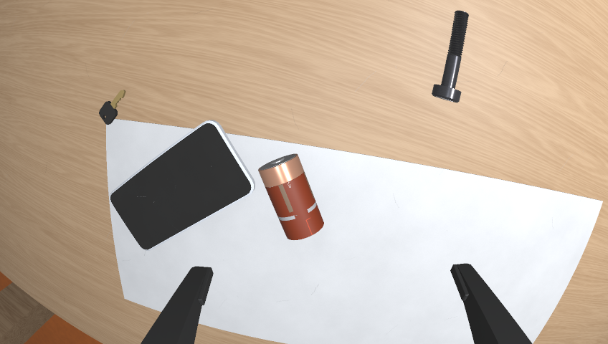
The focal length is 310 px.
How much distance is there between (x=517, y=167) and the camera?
234 mm

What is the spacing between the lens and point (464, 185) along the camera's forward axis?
243mm

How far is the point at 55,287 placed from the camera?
0.339 m

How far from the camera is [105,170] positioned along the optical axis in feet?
0.895

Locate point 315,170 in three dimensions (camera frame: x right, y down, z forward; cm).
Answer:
(1.0, -0.1, 25.1)

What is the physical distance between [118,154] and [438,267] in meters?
0.333

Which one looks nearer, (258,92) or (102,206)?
(258,92)

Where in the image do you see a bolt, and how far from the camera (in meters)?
[453, 60], 0.202 meters

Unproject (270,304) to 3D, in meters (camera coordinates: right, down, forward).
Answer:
(-0.034, 0.137, 0.294)

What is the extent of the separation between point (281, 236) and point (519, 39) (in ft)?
0.922

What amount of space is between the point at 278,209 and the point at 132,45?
0.665ft

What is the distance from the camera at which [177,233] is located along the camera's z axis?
272mm

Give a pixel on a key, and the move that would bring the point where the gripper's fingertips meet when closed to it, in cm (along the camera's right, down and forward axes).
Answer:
(110, 108), offset (-19.9, -10.2, 13.3)

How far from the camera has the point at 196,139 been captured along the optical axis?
9.64 inches

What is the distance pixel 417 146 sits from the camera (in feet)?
0.785

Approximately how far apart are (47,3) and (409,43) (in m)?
0.394

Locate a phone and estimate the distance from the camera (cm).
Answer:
[183, 186], 25.8 cm

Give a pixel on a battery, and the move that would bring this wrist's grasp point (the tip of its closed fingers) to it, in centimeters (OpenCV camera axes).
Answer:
[292,197], offset (-2.1, -2.2, 10.8)

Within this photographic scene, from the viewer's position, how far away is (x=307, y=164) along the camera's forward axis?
9.86 inches

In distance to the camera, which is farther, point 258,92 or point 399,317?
point 399,317
